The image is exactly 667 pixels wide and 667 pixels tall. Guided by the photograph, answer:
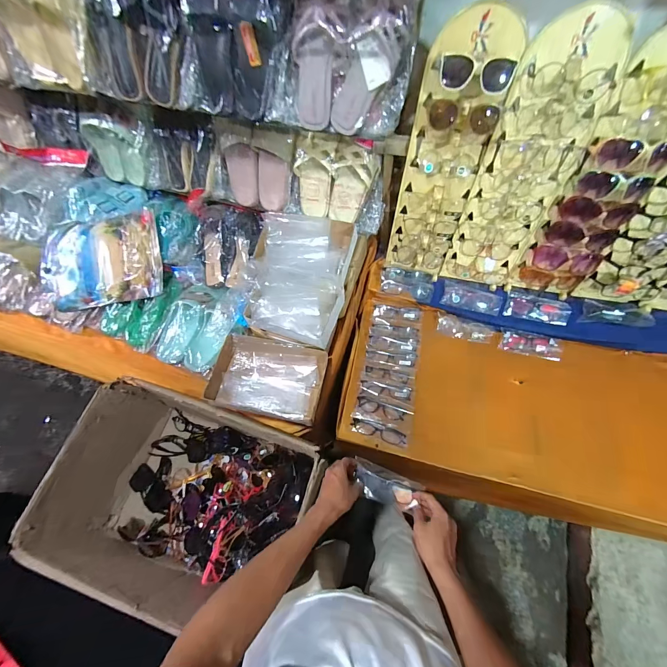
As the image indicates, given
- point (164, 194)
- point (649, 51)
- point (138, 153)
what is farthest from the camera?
point (164, 194)

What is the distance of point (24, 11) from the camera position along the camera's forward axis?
1.810 feet

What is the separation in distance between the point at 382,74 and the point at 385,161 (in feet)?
0.622

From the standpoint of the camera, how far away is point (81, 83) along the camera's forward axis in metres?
0.630

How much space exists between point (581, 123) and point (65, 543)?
1385mm

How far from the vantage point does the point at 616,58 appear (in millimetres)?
506

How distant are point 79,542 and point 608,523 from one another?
4.165ft

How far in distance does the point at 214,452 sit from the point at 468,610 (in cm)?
66.5

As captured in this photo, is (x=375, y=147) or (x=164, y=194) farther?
(x=164, y=194)

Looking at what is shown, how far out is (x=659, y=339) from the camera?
0.826 meters

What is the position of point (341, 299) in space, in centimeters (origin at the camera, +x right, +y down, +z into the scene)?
(1.9, -8.0, 71.6)

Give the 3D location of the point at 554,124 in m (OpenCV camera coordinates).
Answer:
(0.402, -0.381, 0.558)

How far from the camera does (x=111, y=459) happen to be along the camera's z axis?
2.514 ft

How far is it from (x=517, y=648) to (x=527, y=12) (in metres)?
1.738

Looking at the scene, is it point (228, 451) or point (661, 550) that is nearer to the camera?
point (228, 451)

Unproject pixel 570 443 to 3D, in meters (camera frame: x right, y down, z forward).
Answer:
(0.856, 0.396, 1.110)

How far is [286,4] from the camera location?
1.613ft

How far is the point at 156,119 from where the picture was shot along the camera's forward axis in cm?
76.3

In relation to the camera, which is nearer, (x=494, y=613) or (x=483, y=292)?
(x=483, y=292)

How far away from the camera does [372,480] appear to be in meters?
0.630

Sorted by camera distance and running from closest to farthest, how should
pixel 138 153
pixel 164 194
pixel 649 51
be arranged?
pixel 649 51 < pixel 138 153 < pixel 164 194

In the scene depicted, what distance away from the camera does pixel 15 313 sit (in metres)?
0.821

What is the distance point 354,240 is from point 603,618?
1.408m
